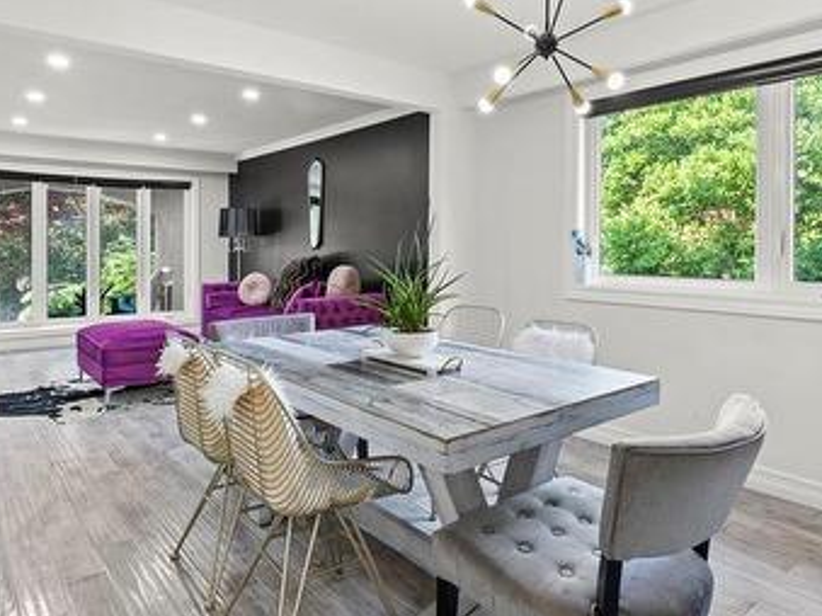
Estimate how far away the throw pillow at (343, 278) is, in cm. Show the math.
Endpoints: (326, 281), (361, 281)
True size ~ 32.2 cm
Size in pixels = 361 - 326 = 35 px
Focal length ~ 580 px
Depth = focal length * true size / size in pixels = 580 * 32.2 / 35 = 533.6 cm
